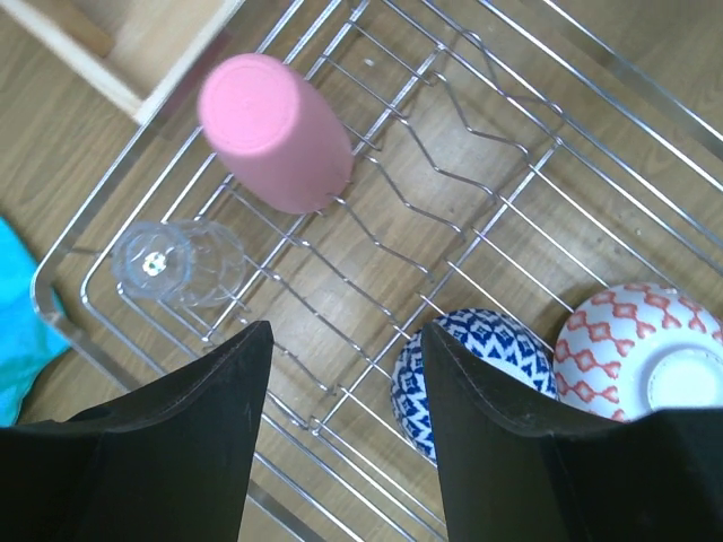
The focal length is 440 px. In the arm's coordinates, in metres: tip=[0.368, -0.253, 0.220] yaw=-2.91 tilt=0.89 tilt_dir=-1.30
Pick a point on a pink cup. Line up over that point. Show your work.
Pink cup: pixel (272, 129)
Spot straight below the gripper: (371, 304)
Gap right in the picture: about -0.042 m
Gap up in the picture: about 0.092 m
Picture right, in the arm's axes = (cos(yaw), sin(yaw)) = (cos(-2.91), sin(-2.91)) = (-0.973, -0.230)
Picture up, in the arm's axes = (-sin(yaw), cos(yaw)) = (0.230, -0.973)
Move = gap right * picture right + gap up * picture up = -0.042 * (-0.973, -0.230) + 0.092 * (0.230, -0.973) = (0.062, -0.080) m
New position = tip + move = (0.368, -0.253) + (0.062, -0.080) = (0.430, -0.333) m
Length of the move = sqrt(0.062^2 + (-0.080)^2) = 0.101 m
Lined up before the move (within 0.02 m)? 0.101 >= 0.02, so no
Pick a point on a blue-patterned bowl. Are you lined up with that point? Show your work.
Blue-patterned bowl: pixel (488, 333)
Spot straight below the gripper: (371, 304)
Gap right in the picture: about 0.078 m
Gap up in the picture: about -0.016 m
Picture right, in the arm's axes = (cos(yaw), sin(yaw)) = (cos(-2.91), sin(-2.91)) = (-0.973, -0.230)
Picture up, in the arm's axes = (-sin(yaw), cos(yaw)) = (0.230, -0.973)
Move = gap right * picture right + gap up * picture up = 0.078 * (-0.973, -0.230) + (-0.016) * (0.230, -0.973) = (-0.080, -0.002) m
New position = tip + move = (0.368, -0.253) + (-0.080, -0.002) = (0.288, -0.255) m
Length of the move = sqrt((-0.080)^2 + (-0.002)^2) = 0.080 m
Lined up (within 0.02 m)? 0.080 >= 0.02, so no
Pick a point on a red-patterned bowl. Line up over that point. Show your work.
Red-patterned bowl: pixel (638, 350)
Spot straight below the gripper: (371, 304)
Gap right in the picture: about 0.166 m
Gap up in the picture: about -0.025 m
Picture right, in the arm's axes = (cos(yaw), sin(yaw)) = (cos(-2.91), sin(-2.91)) = (-0.973, -0.230)
Picture up, in the arm's axes = (-sin(yaw), cos(yaw)) = (0.230, -0.973)
Move = gap right * picture right + gap up * picture up = 0.166 * (-0.973, -0.230) + (-0.025) * (0.230, -0.973) = (-0.167, -0.014) m
New position = tip + move = (0.368, -0.253) + (-0.167, -0.014) = (0.201, -0.267) m
Length of the move = sqrt((-0.167)^2 + (-0.014)^2) = 0.168 m
Lined up before the move (within 0.02 m)? 0.168 >= 0.02, so no
